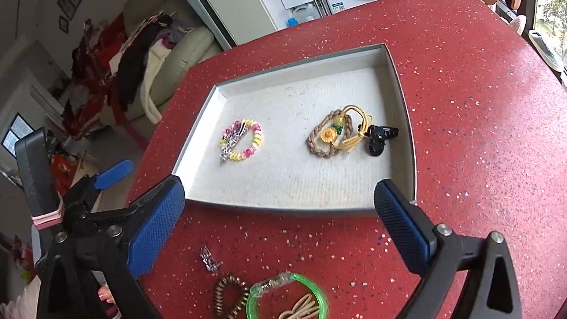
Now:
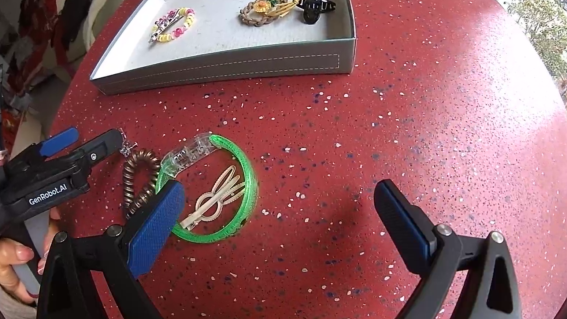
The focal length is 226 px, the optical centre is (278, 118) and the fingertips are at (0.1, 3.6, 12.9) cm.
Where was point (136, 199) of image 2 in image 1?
[228, 311]
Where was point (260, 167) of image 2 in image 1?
[330, 296]
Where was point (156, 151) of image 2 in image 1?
[242, 274]
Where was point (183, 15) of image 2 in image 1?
[250, 129]
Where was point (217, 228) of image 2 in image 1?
out of view
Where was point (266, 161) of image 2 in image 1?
[336, 291]
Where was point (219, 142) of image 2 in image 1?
[298, 278]
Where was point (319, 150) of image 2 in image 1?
[377, 284]
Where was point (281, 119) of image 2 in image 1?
[349, 259]
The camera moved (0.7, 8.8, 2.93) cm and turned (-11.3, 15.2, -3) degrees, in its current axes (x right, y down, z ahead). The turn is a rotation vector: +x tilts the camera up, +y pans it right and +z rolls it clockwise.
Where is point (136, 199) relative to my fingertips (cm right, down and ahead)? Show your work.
Same point in image 1: (228, 311)
Lens distortion: too large to triangulate
Estimated depth ≈ 13.2 cm
Right of the camera ≈ -10.2 cm
Down from the camera ≈ 5.8 cm
From the fingertips = (right, down, depth) − fingertips = (-10.2, 5.8, 13.2) − (0.1, 3.6, 12.9) = (-10.3, 2.2, 0.3) cm
If I closed now, would that point be between the fingertips? no
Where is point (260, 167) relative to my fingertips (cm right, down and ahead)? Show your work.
Same point in image 1: (330, 296)
Lens distortion: too large to triangulate
Estimated depth ≈ 14.6 cm
Right of the camera = (x − centre x) × depth ÷ focal length = (260 − 278) × 14.6 ÷ 226 = -1.2 cm
Down from the camera = (y − centre y) × depth ÷ focal length = (167 − 118) × 14.6 ÷ 226 = 3.2 cm
From the fingertips = (right, down, depth) − fingertips = (-1.2, 3.2, 14.6) − (0.1, 3.6, 12.9) = (-1.3, -0.4, 1.7) cm
If I closed now, would that point be between the fingertips? no
